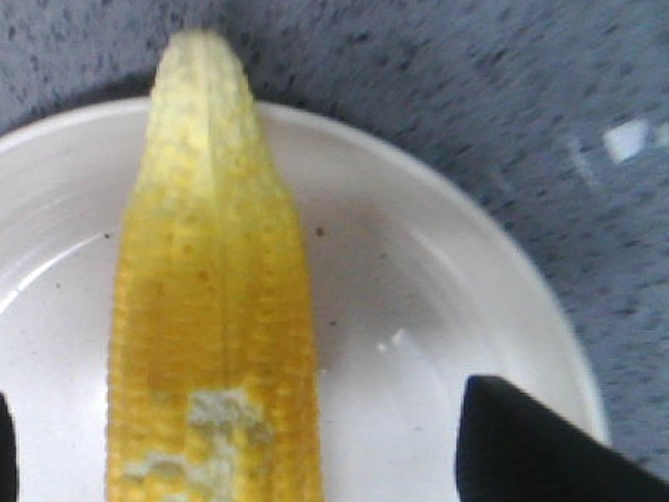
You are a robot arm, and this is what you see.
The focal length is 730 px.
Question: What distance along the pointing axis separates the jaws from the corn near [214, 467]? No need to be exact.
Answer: approx. 2 cm

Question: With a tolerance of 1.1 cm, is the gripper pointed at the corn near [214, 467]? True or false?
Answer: false

